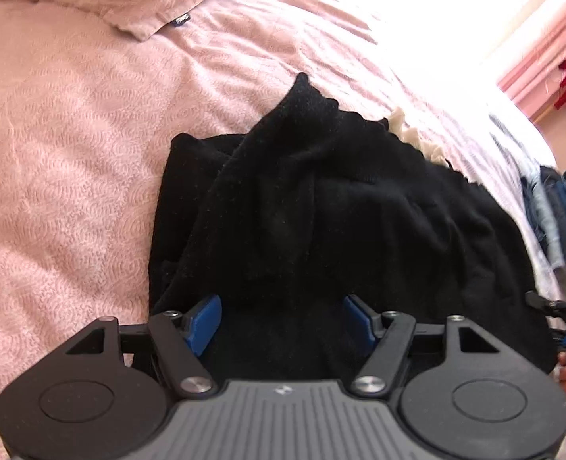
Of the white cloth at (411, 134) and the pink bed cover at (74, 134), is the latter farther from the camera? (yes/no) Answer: No
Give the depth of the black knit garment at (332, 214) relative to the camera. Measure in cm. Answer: ~20.9 cm
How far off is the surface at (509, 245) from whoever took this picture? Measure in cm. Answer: ~31.4 cm
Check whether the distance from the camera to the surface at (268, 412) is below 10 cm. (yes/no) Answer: Yes
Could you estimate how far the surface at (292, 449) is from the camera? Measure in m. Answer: ~0.043 m
